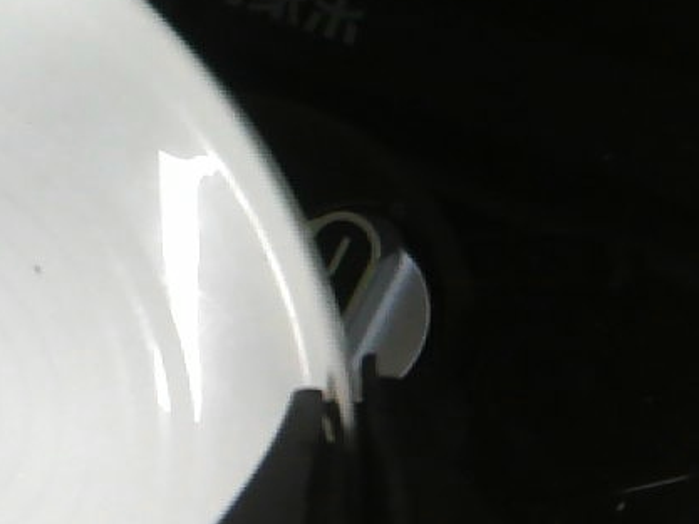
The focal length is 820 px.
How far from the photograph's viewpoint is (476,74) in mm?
191

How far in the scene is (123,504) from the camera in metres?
0.136

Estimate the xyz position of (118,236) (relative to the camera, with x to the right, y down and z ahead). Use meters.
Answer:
(-0.037, -0.004, 0.130)

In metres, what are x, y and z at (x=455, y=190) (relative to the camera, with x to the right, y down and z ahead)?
(0.025, -0.017, 0.192)

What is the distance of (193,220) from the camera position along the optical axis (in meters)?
0.124

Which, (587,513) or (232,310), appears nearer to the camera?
(232,310)

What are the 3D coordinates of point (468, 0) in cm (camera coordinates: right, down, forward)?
(2.8, -6.1, 19.1)

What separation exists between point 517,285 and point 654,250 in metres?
0.030

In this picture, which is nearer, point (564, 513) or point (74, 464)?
point (74, 464)

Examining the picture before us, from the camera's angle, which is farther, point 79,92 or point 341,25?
point 341,25

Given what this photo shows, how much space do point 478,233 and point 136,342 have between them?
0.089m

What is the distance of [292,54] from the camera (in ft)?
0.661

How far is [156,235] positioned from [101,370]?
2.5 centimetres

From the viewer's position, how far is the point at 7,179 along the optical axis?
0.134 metres

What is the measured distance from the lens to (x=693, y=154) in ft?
0.594

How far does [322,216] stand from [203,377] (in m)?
0.046

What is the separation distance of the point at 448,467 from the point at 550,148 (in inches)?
4.44

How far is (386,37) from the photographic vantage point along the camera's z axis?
0.196m

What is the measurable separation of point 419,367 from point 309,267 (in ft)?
0.279

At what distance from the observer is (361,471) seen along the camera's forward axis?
0.101 m

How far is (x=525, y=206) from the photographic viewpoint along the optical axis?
0.189 m
